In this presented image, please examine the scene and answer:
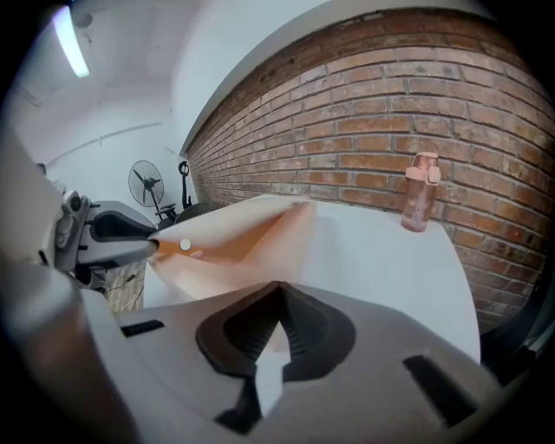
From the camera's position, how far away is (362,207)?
419 millimetres

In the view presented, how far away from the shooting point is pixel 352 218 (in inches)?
13.93

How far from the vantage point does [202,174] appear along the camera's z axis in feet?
5.175

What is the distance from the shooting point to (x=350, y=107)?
0.314 meters

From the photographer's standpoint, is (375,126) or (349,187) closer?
(375,126)

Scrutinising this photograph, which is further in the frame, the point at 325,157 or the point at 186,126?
the point at 186,126

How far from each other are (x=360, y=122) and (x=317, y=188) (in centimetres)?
28.7

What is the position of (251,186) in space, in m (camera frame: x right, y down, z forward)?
(-0.186, -0.215, 0.842)

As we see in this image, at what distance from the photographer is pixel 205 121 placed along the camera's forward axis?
3.211ft

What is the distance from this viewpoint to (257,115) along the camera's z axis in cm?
59.0

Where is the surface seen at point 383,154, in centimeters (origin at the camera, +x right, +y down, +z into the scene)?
(31.4, -19.2, 31.0)

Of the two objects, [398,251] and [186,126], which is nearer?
[398,251]

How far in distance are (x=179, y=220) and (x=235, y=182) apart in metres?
0.603

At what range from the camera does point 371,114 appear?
0.282 metres

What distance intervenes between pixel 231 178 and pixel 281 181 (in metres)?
0.552

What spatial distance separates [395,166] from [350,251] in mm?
306

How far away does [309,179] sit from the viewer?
1.746 feet
